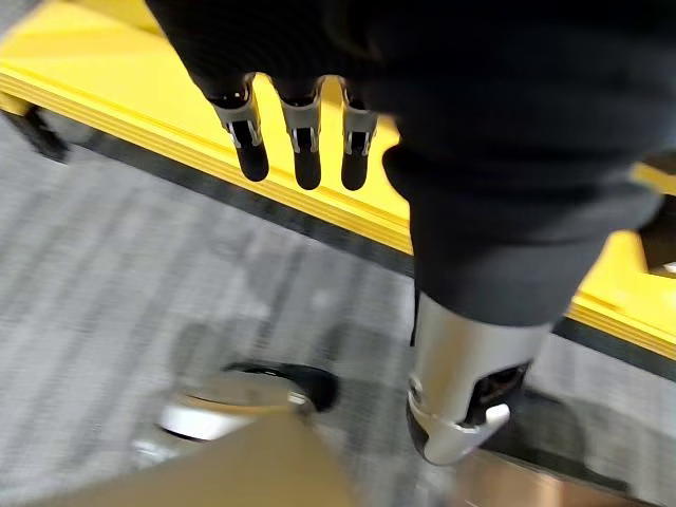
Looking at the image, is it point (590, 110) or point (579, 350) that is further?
point (579, 350)

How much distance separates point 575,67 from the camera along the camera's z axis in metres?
0.05

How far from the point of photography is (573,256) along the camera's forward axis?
66mm

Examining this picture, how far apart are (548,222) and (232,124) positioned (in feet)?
0.36

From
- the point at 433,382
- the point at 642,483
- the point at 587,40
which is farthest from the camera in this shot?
the point at 642,483

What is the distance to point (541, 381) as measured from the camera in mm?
560

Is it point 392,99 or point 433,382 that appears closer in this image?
point 392,99

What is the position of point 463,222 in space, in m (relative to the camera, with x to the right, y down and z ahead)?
(0.024, -0.008, 0.065)

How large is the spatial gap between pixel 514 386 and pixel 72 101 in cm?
48.7

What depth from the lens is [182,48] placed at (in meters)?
0.07

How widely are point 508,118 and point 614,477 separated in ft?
2.41

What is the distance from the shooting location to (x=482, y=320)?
0.08 metres

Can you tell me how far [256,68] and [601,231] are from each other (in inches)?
3.19

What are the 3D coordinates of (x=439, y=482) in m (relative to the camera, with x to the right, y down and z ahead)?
(0.140, 0.329, 0.482)

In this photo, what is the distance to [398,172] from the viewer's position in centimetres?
7.1

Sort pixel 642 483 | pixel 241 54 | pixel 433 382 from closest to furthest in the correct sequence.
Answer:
pixel 241 54, pixel 433 382, pixel 642 483

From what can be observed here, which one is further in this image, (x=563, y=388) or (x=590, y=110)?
(x=563, y=388)

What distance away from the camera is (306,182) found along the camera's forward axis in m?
0.17

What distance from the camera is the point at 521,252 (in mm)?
66

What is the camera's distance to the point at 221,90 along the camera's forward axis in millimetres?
91

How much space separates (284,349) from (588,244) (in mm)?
487

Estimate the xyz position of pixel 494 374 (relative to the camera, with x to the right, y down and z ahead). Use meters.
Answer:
(0.047, 0.035, 0.101)
